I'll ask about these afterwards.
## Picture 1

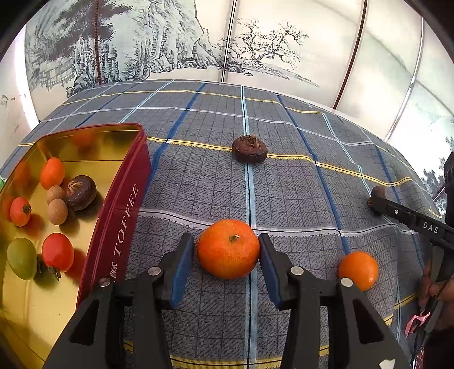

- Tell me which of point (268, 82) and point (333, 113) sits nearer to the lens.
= point (333, 113)
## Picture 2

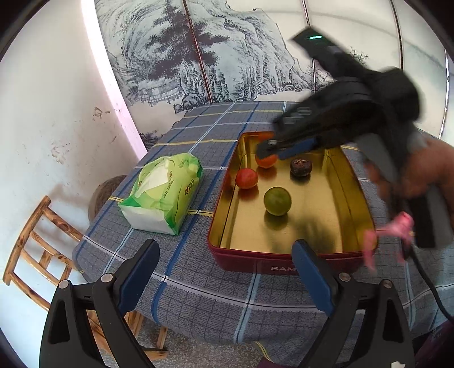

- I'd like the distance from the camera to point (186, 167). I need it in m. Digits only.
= 0.263
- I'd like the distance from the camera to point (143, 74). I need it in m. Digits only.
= 0.658
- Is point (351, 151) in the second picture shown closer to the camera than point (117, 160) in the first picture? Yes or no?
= No.
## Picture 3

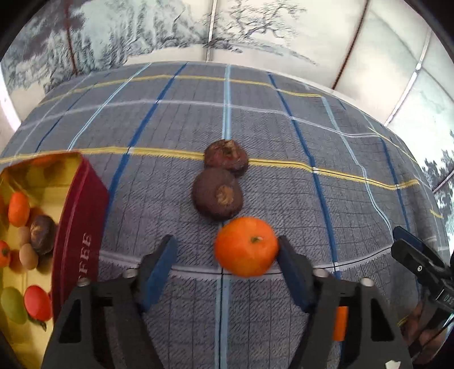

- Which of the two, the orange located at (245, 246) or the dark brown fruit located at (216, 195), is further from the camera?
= dark brown fruit
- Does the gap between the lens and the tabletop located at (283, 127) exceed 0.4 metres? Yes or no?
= No.
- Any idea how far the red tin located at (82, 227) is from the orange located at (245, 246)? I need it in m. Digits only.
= 0.109
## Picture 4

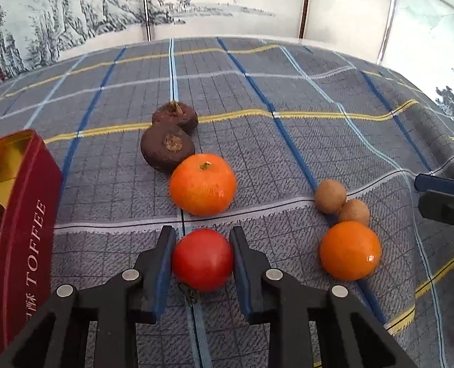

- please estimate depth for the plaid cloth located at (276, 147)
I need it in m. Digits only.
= 0.192
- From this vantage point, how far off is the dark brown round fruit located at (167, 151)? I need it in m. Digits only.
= 0.148
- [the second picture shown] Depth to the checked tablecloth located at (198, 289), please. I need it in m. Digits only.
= 0.173
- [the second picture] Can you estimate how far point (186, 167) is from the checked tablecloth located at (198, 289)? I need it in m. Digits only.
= 0.175
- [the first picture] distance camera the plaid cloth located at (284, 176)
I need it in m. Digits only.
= 0.195
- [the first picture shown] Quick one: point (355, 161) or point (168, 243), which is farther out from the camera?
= point (355, 161)
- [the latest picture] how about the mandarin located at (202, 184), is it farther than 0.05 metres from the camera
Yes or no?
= Yes.
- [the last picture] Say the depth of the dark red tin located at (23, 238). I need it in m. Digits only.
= 0.084
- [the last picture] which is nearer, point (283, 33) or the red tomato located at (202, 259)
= red tomato located at (202, 259)
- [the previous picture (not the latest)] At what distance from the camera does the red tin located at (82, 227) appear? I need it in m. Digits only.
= 0.087
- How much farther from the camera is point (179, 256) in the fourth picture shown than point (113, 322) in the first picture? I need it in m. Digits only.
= 0.055
